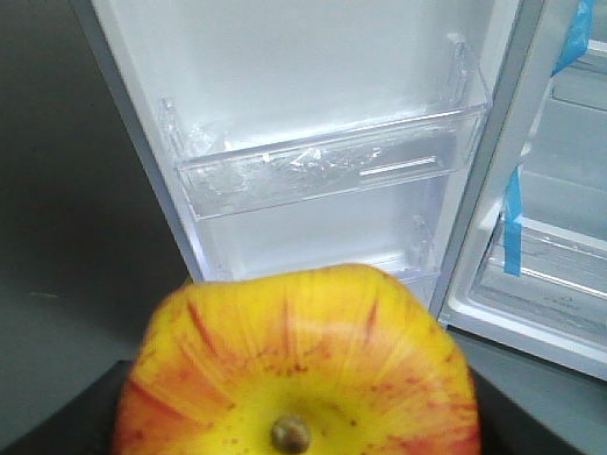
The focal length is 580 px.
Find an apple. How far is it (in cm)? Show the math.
Location: (299, 413)
Opposite edges: (119, 411), (477, 411)
Size in pixels = 477 - 119 = 358 px
Real size ~ 5.7 cm
Depth = focal length * real size / size in pixels = 580 * 5.7 / 358 = 9.2 cm
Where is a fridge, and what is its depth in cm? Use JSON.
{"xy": [472, 148], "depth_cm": 52.8}
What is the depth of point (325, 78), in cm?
52.2
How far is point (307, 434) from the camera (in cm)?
9.5
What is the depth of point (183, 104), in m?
0.503
